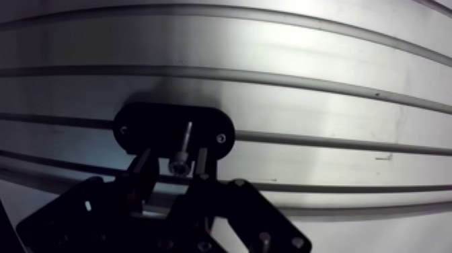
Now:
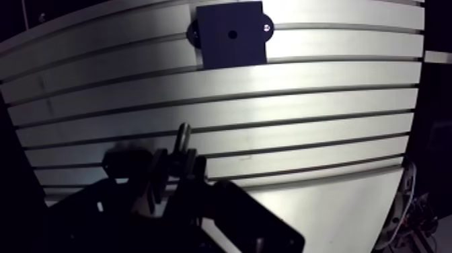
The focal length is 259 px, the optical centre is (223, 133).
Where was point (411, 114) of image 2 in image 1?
out of view
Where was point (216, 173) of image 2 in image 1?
[333, 179]
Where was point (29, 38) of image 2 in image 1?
out of view
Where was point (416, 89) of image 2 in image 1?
out of view
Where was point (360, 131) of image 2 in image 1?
out of view
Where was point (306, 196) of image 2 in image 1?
[421, 228]
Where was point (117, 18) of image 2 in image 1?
out of view
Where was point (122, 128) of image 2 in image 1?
[183, 50]
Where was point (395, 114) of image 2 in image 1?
out of view
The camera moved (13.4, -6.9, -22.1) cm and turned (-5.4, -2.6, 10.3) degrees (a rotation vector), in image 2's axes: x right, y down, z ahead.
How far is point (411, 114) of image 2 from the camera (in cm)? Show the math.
In image 1: out of view, so can't triangulate
Depth ≈ 39.5 cm
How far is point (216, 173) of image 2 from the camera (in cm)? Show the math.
In image 1: (333, 179)
Lens distortion: too large to triangulate
Depth ≈ 45.0 cm
